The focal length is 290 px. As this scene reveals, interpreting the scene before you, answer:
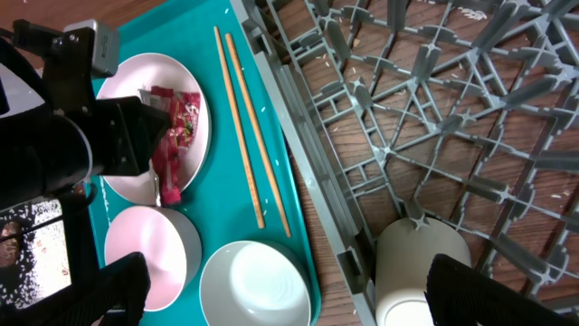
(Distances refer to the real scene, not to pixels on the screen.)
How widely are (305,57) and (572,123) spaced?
230mm

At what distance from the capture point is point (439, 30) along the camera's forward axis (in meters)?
0.241

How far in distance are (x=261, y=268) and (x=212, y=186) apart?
0.112m

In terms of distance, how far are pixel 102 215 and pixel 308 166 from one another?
13.70 inches

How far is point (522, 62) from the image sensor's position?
0.798 ft

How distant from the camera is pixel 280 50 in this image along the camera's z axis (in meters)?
0.296

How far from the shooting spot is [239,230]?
343 mm

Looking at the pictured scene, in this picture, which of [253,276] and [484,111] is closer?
[484,111]

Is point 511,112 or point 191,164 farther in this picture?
point 191,164

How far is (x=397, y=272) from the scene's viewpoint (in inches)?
7.75

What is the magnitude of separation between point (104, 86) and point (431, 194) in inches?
16.30

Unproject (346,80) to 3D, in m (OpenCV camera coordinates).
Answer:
(0.060, -0.082, 0.295)

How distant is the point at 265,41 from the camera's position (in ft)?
0.783

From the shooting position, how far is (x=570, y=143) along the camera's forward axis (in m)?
0.233

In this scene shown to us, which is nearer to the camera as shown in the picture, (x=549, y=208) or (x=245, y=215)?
(x=549, y=208)

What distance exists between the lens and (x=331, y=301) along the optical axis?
30.8 centimetres

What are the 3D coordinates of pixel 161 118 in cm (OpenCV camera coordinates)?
(-13.5, -4.7, 31.5)

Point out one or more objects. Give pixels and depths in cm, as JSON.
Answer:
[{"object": "grey dish rack", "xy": [433, 108], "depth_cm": 25.9}, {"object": "white cup", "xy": [421, 263], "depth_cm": 19.2}]
